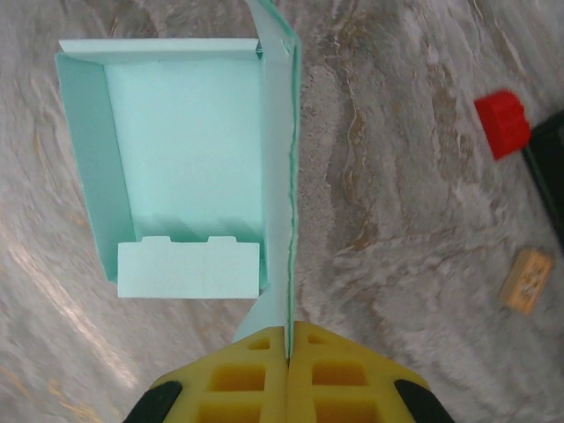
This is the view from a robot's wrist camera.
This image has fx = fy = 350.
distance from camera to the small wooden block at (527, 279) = 13.4 inches
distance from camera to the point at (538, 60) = 13.8 inches
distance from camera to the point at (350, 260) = 12.3 inches
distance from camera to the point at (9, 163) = 9.8 inches
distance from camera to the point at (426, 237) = 12.9 inches
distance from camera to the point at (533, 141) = 13.3 inches
